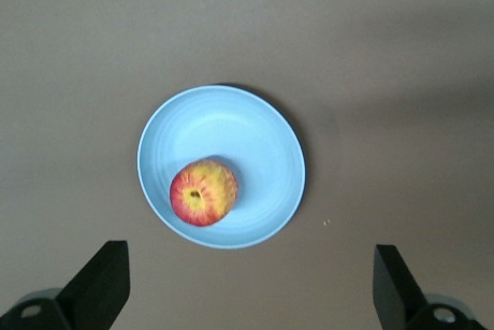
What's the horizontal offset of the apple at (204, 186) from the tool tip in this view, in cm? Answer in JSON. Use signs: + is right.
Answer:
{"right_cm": -6.9}
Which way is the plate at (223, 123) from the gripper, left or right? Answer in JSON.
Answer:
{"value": "left"}
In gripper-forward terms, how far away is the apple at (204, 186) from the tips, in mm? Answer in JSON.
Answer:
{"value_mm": 279}
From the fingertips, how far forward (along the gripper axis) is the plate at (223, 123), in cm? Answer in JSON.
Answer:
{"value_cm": 32.8}
